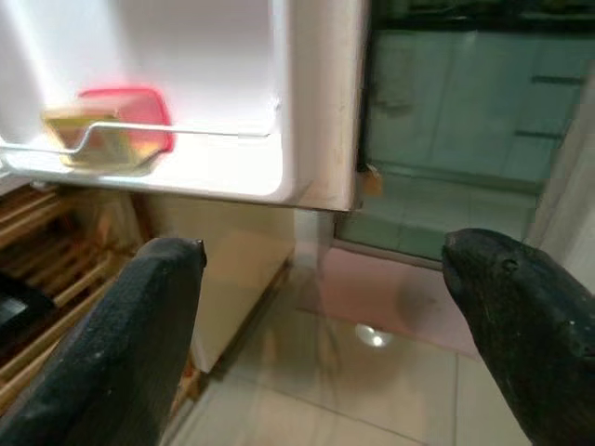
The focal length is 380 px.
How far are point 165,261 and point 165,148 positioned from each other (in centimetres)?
33.3

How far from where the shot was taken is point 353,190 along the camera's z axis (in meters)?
0.365

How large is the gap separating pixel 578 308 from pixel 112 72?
1.428 ft

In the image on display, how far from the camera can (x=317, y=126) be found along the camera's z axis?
0.314 m

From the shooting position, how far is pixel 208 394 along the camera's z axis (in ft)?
3.130

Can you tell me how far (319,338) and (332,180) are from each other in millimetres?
819

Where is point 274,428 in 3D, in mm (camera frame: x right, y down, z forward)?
(-56, 498, 891)

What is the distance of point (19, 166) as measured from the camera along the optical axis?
39.3cm

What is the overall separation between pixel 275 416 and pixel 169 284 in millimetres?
959

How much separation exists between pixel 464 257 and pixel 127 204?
62.8cm

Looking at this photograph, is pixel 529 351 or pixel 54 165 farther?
pixel 54 165

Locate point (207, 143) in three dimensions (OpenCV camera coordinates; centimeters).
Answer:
(-9.5, -8.0, 39.3)

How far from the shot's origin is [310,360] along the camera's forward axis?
3.357ft

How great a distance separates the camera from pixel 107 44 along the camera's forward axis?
369 mm

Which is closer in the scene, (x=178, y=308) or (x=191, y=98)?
(x=178, y=308)

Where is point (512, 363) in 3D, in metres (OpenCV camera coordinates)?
(0.042, 0.028, 0.073)

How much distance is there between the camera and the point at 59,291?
59.6cm

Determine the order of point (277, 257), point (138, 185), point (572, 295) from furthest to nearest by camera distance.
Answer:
point (277, 257)
point (138, 185)
point (572, 295)

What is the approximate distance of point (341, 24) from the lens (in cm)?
27.9

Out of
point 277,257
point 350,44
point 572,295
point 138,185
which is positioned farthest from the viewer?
point 277,257

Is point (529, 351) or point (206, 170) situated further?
point (206, 170)

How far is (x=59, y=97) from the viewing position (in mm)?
414

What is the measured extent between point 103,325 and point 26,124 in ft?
1.437
